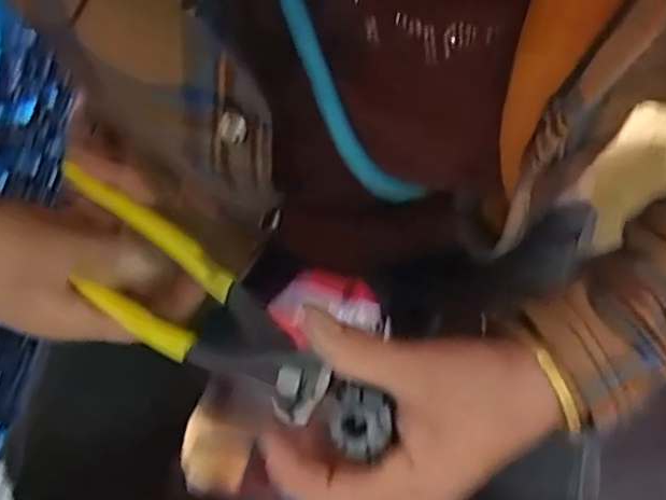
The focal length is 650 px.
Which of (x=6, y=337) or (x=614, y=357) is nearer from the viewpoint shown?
(x=614, y=357)

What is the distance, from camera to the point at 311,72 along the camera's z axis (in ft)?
0.77

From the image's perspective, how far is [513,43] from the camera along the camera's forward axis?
0.722ft

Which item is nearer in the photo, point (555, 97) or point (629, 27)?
point (629, 27)

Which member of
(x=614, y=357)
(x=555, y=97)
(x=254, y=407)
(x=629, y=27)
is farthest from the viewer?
(x=254, y=407)

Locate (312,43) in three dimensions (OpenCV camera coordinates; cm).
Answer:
(-0.7, -7.2, 22.6)

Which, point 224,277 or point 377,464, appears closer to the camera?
point 377,464

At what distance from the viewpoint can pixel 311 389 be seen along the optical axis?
0.26 meters

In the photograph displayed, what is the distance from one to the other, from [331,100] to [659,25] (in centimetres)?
11.3

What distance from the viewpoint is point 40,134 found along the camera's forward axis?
0.82m

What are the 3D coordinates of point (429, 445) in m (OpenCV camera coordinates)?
(0.037, 0.075, 0.253)

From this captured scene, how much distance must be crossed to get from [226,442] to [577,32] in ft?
2.93

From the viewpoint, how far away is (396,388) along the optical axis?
256 millimetres

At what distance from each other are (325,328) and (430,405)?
5.2 cm

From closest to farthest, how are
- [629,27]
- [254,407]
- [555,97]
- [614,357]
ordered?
[629,27] < [555,97] < [614,357] < [254,407]

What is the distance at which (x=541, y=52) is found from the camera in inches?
8.26

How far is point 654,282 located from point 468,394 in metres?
0.10

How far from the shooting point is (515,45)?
0.22m

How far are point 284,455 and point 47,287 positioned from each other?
0.12 metres

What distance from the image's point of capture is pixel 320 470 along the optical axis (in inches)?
10.05

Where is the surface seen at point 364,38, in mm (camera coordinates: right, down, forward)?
(11, -75, 230)

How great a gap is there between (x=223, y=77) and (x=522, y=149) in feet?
0.37

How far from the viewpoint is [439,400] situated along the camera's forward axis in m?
0.26
